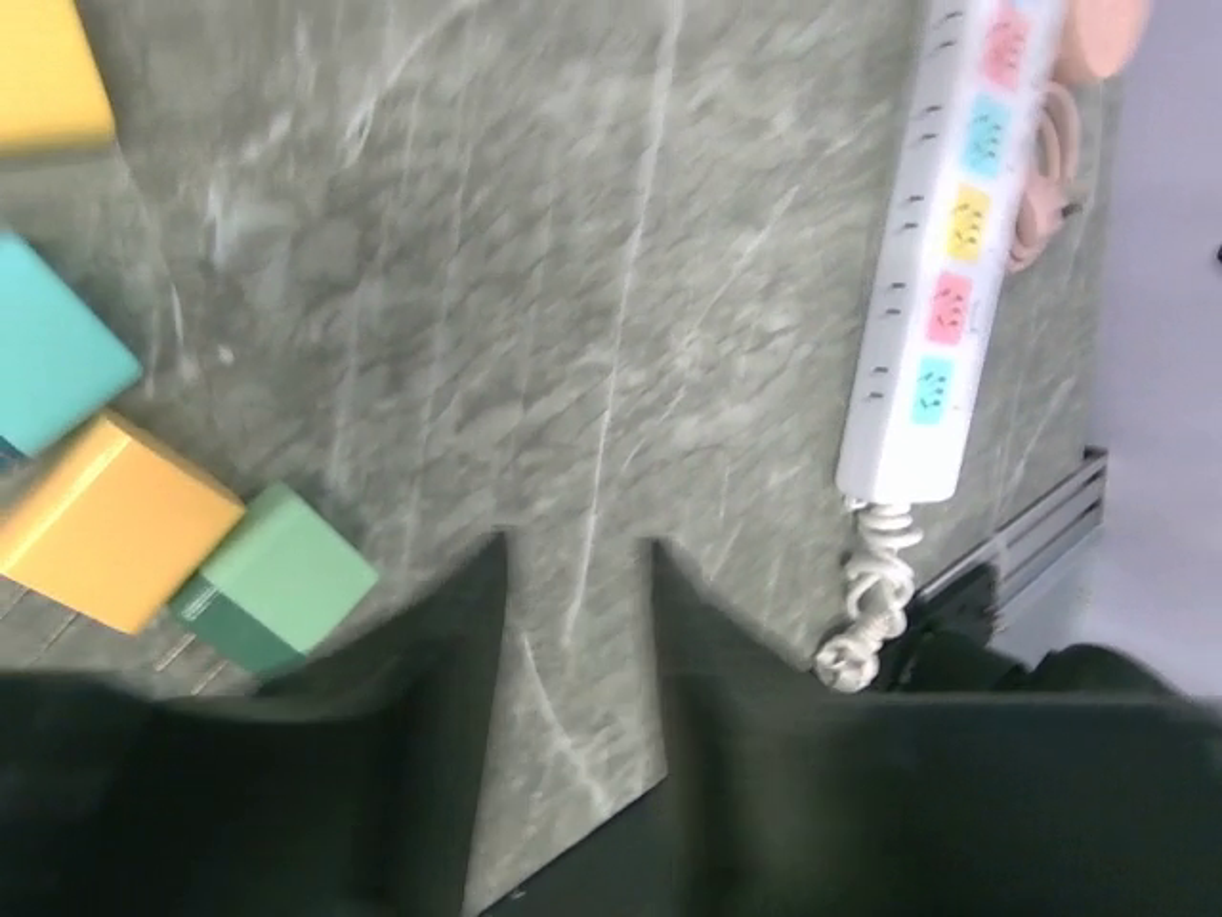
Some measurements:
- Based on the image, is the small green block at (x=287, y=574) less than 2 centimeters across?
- Nope
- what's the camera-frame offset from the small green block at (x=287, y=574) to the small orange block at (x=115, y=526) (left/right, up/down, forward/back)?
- Left: 3.0 centimeters, up: 1.6 centimeters, back: 2.9 centimeters
